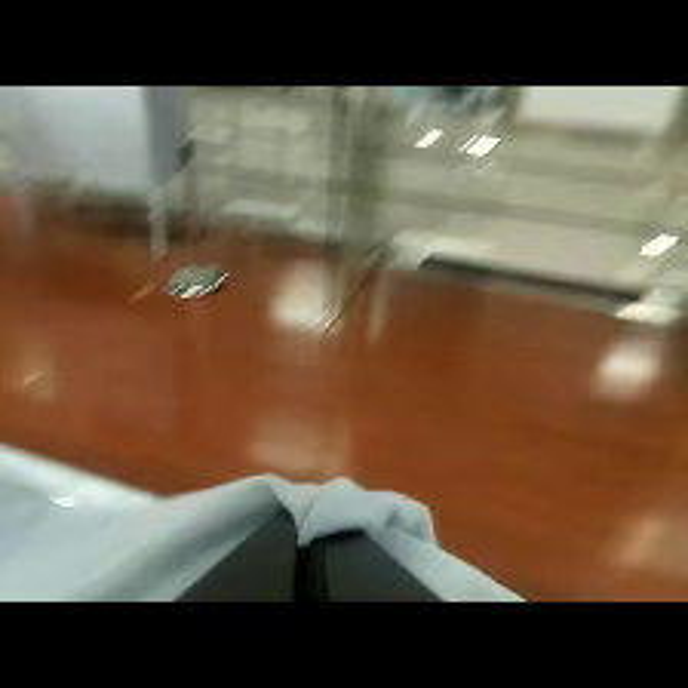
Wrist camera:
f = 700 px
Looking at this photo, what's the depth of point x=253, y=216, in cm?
I'd estimate 112.8 cm.
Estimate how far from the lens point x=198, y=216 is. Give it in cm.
Depth: 114.5 cm.
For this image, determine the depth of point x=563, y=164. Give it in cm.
95.9 cm, roughly.
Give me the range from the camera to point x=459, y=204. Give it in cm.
Estimated at 103.3 cm.
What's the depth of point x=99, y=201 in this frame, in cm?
Point x=99, y=201 sits about 117.1 cm away.
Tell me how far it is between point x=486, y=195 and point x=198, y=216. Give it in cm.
It's about 45.4 cm.
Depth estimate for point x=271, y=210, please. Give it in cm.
It's 111.7 cm away.
